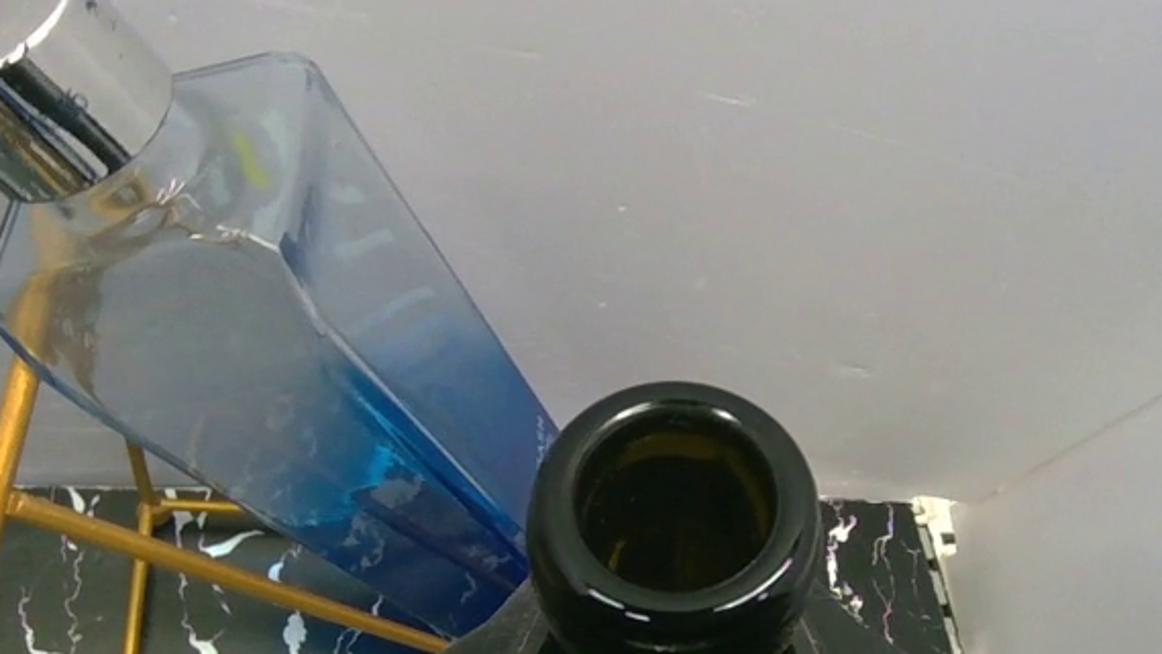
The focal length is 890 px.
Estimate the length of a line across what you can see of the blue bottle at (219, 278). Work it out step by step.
Physical size ≈ 8.1 cm
Edge pixels: (118, 431), (338, 102)
Size in pixels = √((338 - 118)² + (431 - 102)²) = 396 px
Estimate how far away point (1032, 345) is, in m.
0.396
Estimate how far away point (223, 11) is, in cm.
20.1
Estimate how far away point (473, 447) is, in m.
0.230
